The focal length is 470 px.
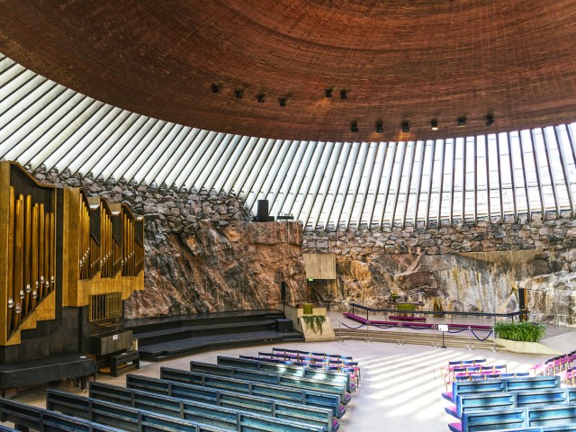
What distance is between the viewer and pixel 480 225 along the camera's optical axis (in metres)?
21.5

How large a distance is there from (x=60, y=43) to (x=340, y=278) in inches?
662

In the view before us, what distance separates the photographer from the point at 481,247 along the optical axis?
2125cm

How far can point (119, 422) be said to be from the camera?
18.4 ft

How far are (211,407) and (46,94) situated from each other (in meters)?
9.98

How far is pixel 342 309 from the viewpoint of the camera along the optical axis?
72.2 ft

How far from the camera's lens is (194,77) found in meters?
9.53

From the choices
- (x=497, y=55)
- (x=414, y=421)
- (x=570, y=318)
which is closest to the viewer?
(x=414, y=421)

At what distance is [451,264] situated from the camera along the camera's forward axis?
2139 centimetres

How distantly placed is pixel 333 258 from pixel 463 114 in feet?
37.1

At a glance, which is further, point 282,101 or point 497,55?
point 282,101

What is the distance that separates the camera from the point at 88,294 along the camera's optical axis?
9.48 meters

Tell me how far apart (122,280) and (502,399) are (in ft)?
27.0

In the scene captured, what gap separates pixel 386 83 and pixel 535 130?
10281 millimetres

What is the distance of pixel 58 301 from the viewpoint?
8.89 m

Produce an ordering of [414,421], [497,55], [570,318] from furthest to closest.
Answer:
[570,318] → [497,55] → [414,421]

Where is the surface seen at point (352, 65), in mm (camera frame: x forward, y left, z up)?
(9055, -1247, 2922)

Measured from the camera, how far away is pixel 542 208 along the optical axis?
20109 mm

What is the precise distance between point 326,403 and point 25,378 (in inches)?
193

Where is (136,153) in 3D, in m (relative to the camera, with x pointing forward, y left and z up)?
(16.58, 5.38, 2.22)

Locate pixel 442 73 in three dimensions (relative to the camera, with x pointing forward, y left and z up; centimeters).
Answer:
(948, -313, 290)

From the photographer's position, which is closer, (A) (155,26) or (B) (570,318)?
(A) (155,26)

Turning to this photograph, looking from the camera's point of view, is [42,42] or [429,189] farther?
[429,189]
